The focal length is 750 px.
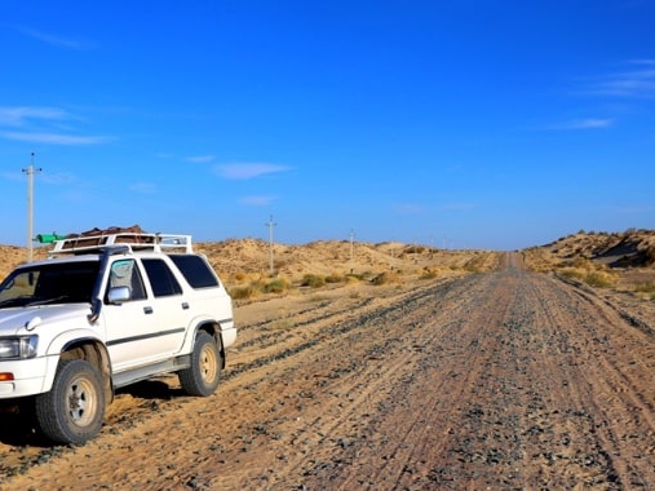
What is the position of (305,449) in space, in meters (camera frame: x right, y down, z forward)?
(-0.22, 2.03, 7.46)

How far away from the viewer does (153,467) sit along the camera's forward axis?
272 inches

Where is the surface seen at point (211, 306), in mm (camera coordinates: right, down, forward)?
(-1670, 882, 10795)

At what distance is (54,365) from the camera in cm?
748

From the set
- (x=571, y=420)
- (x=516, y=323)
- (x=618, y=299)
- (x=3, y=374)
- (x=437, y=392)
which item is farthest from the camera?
(x=618, y=299)

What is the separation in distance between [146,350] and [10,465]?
91.0 inches

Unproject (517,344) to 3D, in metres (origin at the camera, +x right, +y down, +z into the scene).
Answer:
(3.91, 2.03, 15.35)

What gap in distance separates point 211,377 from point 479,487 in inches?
210

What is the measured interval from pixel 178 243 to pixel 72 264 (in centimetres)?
213

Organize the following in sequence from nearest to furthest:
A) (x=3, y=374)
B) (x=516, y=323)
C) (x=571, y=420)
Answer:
(x=3, y=374), (x=571, y=420), (x=516, y=323)

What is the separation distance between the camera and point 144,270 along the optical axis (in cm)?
954

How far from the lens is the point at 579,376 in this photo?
11.5m

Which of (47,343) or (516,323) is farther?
(516,323)

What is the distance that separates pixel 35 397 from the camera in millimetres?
7455

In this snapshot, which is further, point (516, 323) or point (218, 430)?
point (516, 323)

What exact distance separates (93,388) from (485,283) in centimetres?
3636

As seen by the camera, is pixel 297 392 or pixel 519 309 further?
pixel 519 309

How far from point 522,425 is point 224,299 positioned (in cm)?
491

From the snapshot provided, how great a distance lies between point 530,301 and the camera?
89.7ft

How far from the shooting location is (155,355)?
9317 mm

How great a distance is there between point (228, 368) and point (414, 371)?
324 centimetres

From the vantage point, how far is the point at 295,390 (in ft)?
35.0

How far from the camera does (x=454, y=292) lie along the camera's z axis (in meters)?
34.1
